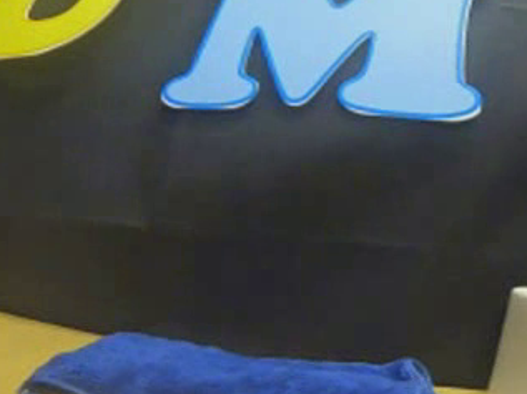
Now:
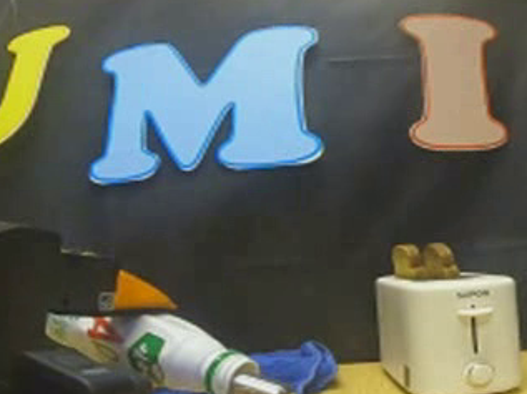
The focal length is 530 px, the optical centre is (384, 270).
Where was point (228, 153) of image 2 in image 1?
[353, 93]
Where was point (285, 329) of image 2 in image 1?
[376, 336]
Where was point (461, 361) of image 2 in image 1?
out of view
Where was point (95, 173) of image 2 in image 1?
[170, 94]
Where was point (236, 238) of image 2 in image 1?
[343, 203]
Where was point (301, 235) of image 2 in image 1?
[429, 214]
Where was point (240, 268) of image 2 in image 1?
[338, 243]
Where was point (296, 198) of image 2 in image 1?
[428, 165]
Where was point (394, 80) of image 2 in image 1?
out of view
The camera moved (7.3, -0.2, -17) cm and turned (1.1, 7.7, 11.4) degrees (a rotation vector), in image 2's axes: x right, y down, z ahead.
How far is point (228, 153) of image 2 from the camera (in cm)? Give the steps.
In image 1: (353, 93)
Lens distortion: too large to triangulate
Depth ≈ 69.3 cm
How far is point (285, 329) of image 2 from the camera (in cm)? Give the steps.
In image 1: (376, 336)
Lens distortion: too large to triangulate
Depth ≈ 72.1 cm
